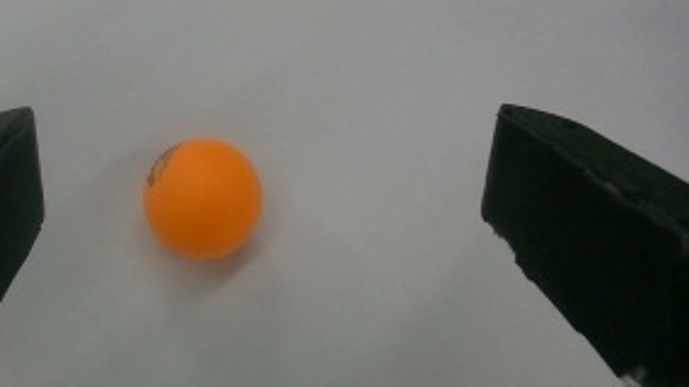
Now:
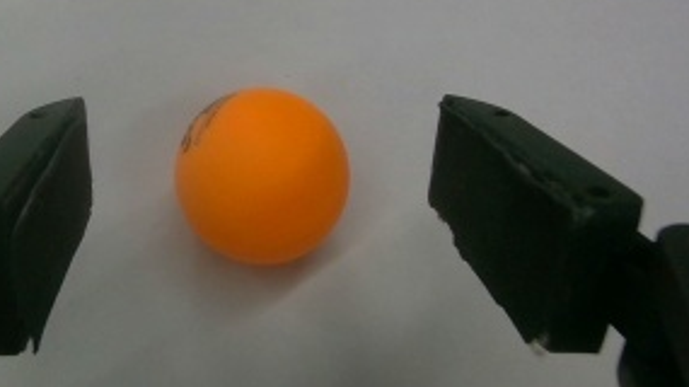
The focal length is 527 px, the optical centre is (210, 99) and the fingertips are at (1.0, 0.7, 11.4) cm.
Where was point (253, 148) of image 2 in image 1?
[197, 179]
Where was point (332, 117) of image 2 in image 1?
[249, 156]
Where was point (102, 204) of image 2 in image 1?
[83, 228]
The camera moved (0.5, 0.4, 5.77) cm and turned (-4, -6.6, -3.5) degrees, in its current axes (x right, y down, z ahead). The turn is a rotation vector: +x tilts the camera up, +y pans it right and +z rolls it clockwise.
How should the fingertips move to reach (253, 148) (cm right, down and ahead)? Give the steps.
In image 1: (197, 179)
Lens distortion: small
Corrected for the turn = (197, 179) rotated by (4, 6.6, 3.5) degrees = (254, 143)
Parallax in y = 143 - 148 = -5 px, too small to triangulate
Estimated depth ≈ 10.7 cm
Right of the camera = (x - centre x) · depth / focal length = (253 - 210) · 10.7 / 527 = 0.9 cm
Down from the camera = (y - centre y) · depth / focal length = (148 - 99) · 10.7 / 527 = 1.0 cm
From the fingertips = (right, down, depth) - fingertips = (0.9, 1.0, 10.7) - (1.0, 0.7, 11.4) = (-0.1, 0.3, -0.7) cm
Between the fingers? yes
